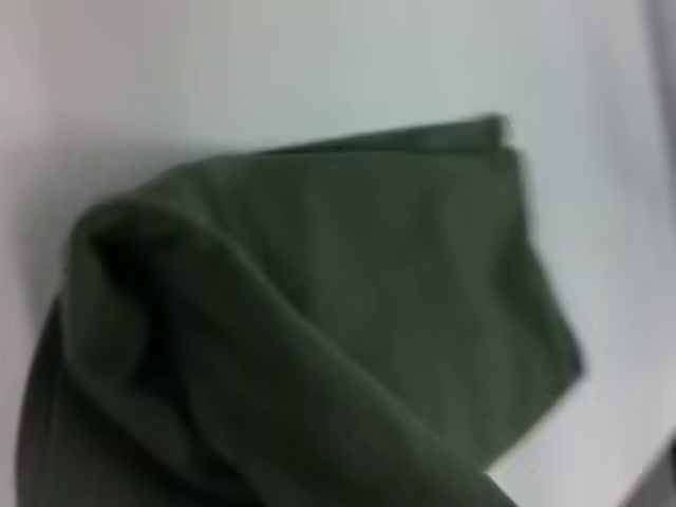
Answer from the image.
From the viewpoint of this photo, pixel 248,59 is 324 millimeters away.
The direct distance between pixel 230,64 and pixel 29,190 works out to 121 millimeters.
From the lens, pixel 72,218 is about 251 millimeters away.
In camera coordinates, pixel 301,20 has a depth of 353 millimeters.
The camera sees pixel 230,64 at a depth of 315 millimeters.
